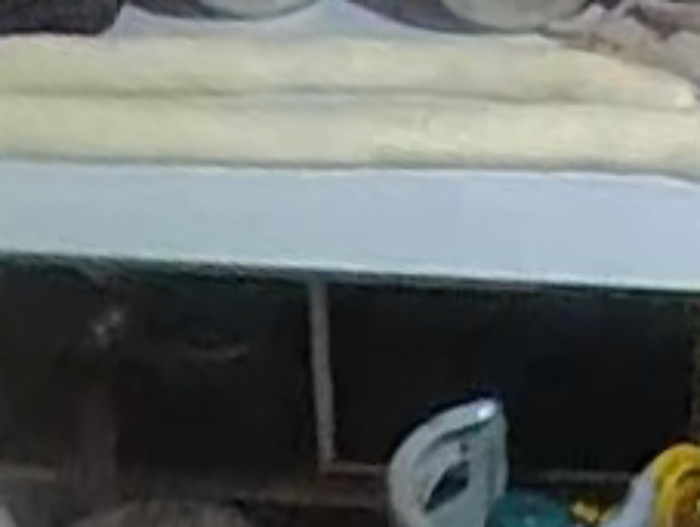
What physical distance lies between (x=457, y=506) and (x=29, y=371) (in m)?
0.418

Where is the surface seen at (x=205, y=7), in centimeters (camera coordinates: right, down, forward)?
(-13.2, -23.4, 158.6)

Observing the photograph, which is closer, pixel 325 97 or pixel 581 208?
pixel 581 208

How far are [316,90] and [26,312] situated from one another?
290 millimetres

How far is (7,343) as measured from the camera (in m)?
1.449

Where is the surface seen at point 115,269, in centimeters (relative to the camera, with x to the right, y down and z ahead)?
(-16.6, 0.4, 125.4)

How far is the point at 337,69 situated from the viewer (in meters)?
1.441

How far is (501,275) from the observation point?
3.979 ft

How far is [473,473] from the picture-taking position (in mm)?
1247

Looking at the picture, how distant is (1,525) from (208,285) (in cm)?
52.0

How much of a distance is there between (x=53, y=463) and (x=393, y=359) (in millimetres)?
395

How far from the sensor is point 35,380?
1490 mm

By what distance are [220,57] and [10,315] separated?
0.271 m

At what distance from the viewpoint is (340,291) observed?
4.121 ft

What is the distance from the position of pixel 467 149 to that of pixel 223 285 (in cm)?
21.7

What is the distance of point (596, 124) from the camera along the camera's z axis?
4.344ft

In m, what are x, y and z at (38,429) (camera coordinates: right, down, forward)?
(-0.269, 0.143, 1.548)

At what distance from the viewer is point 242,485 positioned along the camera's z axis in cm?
157.2

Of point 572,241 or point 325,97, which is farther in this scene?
point 325,97

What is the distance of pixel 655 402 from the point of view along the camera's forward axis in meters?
1.376
